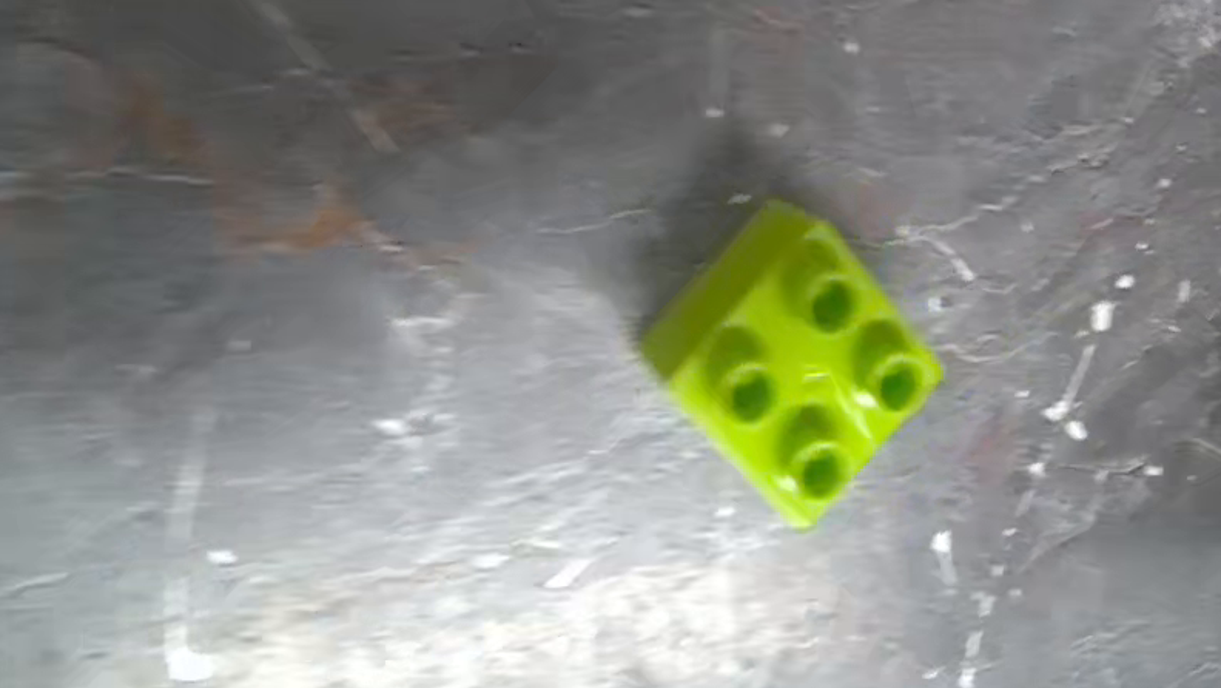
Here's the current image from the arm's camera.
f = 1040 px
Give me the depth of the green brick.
144 millimetres.
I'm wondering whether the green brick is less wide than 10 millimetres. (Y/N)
N.
